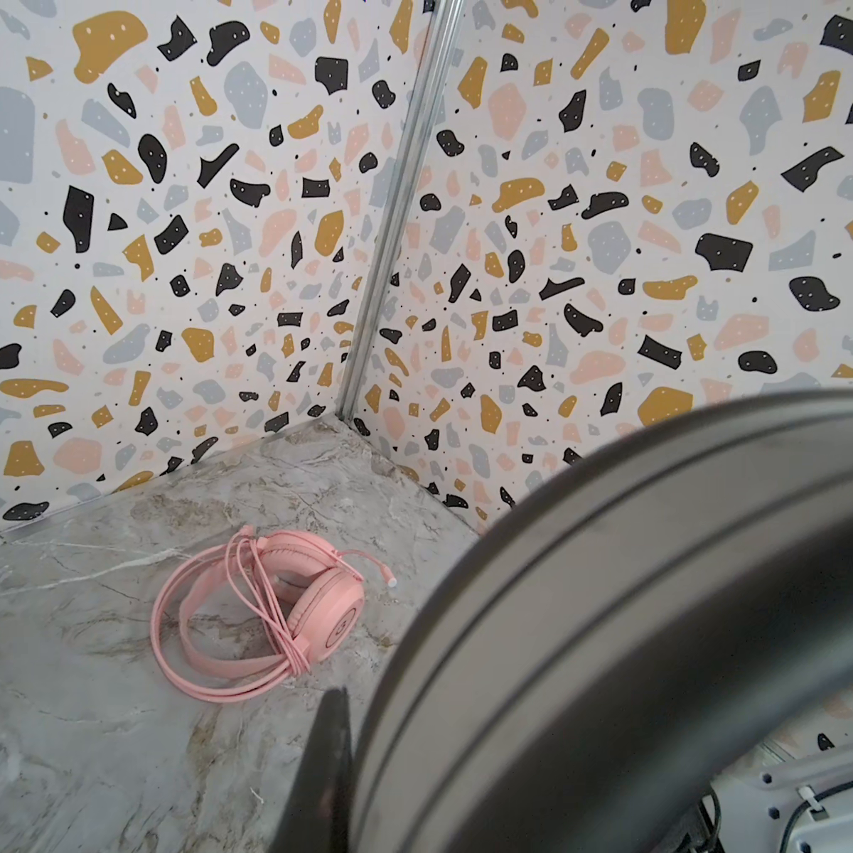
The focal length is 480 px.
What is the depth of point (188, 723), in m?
0.481
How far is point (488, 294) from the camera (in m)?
0.757
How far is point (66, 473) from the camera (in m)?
0.625
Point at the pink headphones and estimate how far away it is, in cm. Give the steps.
Location: (293, 570)
Endpoints: (229, 540), (306, 671)
Span in the image = √((306 - 229)² + (671 - 540)²) = 152 px
Actual span ≈ 17.4 cm
Distance from the camera = focal length × actual span / span in the image = 480 × 17.4 / 152 = 54.9 cm
